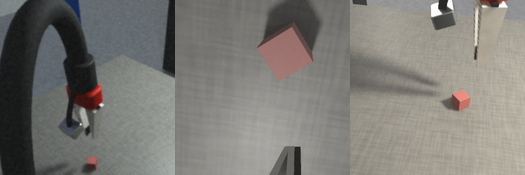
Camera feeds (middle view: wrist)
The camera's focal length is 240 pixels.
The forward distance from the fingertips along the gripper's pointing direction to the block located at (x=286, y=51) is 61mm.
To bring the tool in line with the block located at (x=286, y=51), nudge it left.
